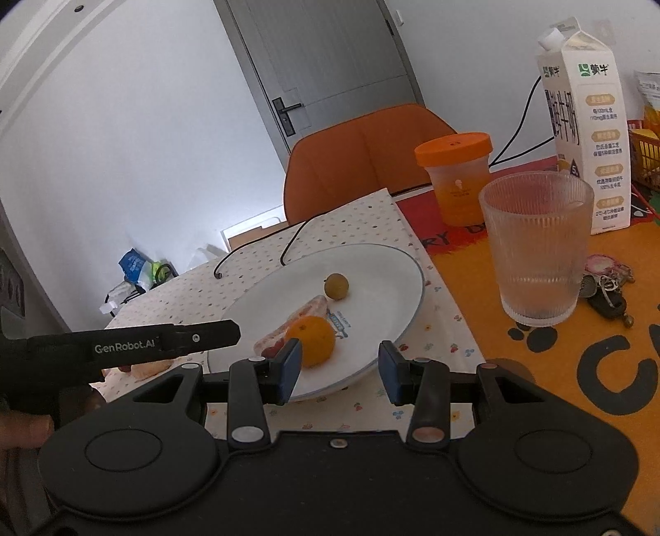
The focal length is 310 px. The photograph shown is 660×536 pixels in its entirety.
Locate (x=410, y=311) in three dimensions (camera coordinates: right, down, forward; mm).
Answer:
(53, 28, 224)

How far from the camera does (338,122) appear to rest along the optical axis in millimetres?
1569

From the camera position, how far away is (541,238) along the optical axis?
15.8 cm

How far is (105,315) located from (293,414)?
274.0 cm

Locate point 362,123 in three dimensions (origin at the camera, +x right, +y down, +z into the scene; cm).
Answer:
(6.0, -39.4, 74.7)

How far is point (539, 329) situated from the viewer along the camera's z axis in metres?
0.199

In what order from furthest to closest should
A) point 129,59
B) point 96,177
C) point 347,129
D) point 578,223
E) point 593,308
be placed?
1. point 96,177
2. point 129,59
3. point 347,129
4. point 593,308
5. point 578,223

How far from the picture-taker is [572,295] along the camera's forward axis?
0.583 feet

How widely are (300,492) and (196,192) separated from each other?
196.3 centimetres

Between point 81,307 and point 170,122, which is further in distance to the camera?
point 81,307

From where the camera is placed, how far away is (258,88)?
1449mm

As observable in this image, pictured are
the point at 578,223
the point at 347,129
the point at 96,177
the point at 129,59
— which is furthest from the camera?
the point at 96,177

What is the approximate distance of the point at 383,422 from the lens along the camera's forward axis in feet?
0.613

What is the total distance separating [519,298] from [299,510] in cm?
21.6

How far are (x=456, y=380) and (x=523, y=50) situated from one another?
91.0 centimetres

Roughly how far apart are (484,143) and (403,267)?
190 mm

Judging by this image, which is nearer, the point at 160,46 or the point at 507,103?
the point at 507,103

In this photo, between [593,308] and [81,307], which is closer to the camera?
[593,308]

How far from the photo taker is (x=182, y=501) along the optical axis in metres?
0.035

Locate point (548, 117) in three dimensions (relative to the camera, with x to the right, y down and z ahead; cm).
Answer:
(56.8, -42.4, 61.9)

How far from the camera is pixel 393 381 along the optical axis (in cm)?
9.9

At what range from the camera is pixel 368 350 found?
240mm

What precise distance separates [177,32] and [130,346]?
2031mm
